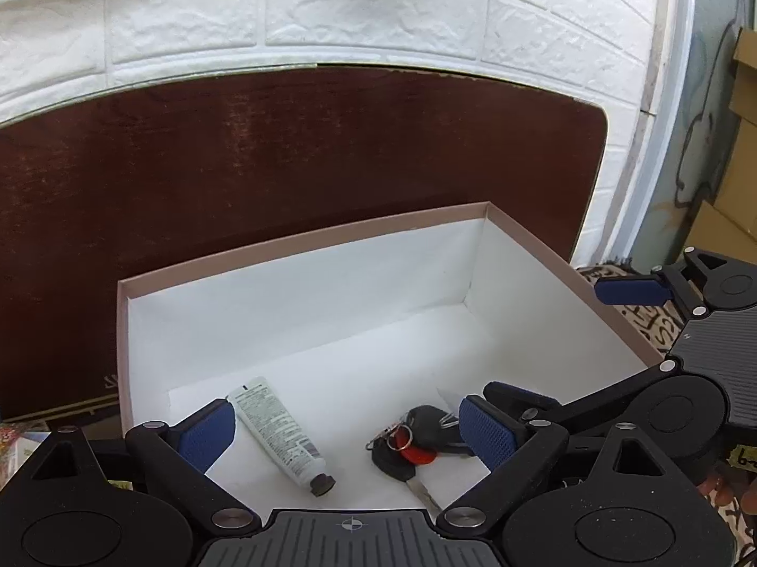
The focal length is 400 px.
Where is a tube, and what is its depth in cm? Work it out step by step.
Location: (280, 433)
Opposite edges: (265, 452), (300, 426)
Span in the image = √((300 − 265)² + (452 − 426)²) = 44 px
True span ≈ 3.2 cm
Depth = focal length × true span ÷ span in the image = 400 × 3.2 ÷ 44 = 29.1 cm
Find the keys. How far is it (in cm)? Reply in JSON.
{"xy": [407, 446], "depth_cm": 26.8}
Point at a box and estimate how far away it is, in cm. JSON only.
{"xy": [559, 266], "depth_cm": 27.1}
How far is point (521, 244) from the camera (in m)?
0.302
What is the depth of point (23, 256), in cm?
18.8
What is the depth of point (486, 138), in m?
0.297
